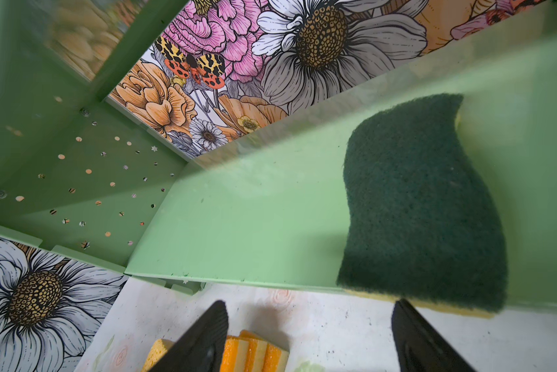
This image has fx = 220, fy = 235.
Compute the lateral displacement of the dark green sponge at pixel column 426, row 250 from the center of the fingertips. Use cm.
5.0 to the right
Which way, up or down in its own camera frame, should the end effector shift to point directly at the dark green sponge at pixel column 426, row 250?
up
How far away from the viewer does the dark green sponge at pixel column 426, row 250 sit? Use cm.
9.3
